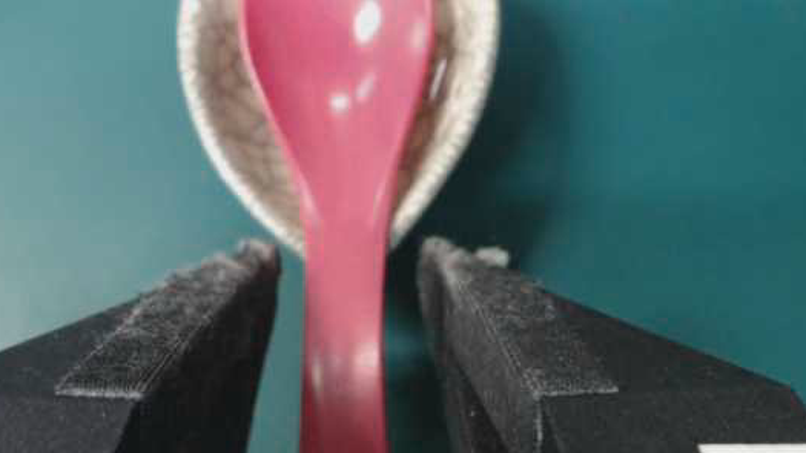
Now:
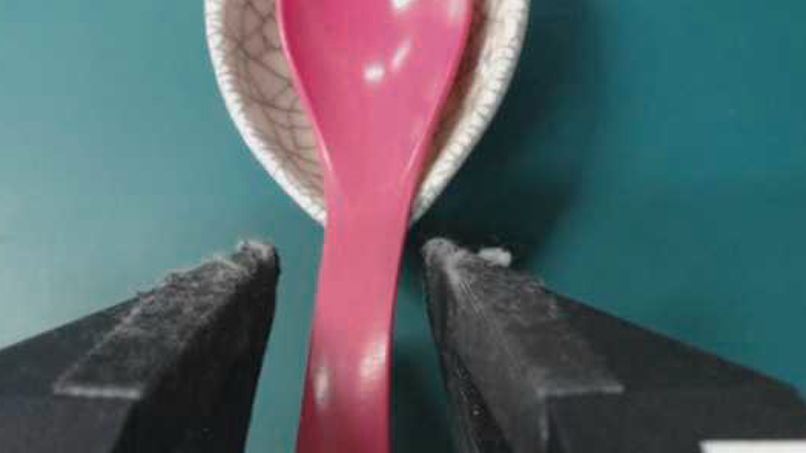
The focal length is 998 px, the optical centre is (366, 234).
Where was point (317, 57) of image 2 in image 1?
[290, 91]
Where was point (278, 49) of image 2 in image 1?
[249, 84]
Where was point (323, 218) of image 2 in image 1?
[301, 248]
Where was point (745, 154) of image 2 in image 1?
[715, 188]
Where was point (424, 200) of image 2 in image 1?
[400, 227]
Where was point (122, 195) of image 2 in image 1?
[94, 231]
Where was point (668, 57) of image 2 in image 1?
[638, 94]
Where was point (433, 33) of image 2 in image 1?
[399, 64]
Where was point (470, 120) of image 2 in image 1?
[443, 151]
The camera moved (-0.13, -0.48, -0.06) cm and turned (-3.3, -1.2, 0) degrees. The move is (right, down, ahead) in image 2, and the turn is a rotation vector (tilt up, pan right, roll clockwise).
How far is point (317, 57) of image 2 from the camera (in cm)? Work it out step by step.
Same point in image 1: (290, 91)
Lens distortion: small
Without the rotation = (290, 91) rotated by (3.3, 1.2, 0) degrees = (310, 32)
Shift in y = 32 - 57 = -25 px
Pixels from centre = 32 - 234 = -202 px
Depth = (focal length · move down - pixels from centre · move ahead) / shift = (998 · (-0.48) - (-202) · (-0.06)) / (-25) = (-479.04 - 12.12) / (-25) = -491.16 / (-25) = 19.6 cm
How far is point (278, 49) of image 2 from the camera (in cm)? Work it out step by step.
Same point in image 1: (249, 84)
Lens distortion: small
Without the rotation = (249, 84) rotated by (3.3, 1.2, 0) degrees = (269, 25)
Shift in y = 25 - 49 = -24 px
Pixels from centre = 25 - 234 = -209 px
Depth = (focal length · move down - pixels from centre · move ahead) / shift = (998 · (-0.48) - (-209) · (-0.06)) / (-24) = (-479.04 - 12.54) / (-24) = -491.58 / (-24) = 20.5 cm
